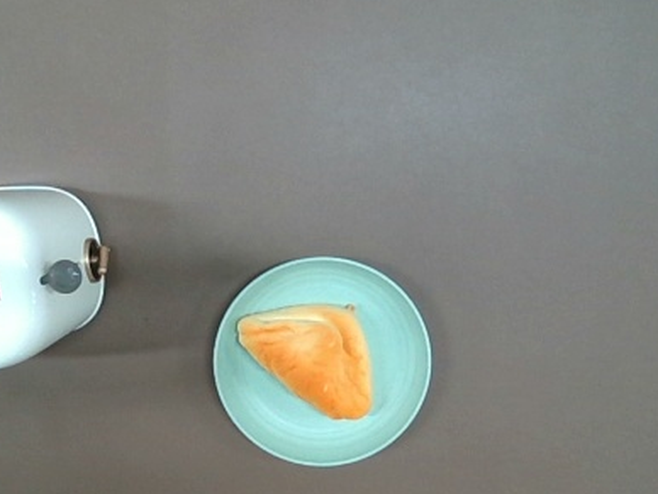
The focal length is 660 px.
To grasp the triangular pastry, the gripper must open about 10.3 cm.
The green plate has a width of 20.3 cm.
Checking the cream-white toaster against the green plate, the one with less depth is the cream-white toaster.
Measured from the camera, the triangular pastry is 57.6 cm away.
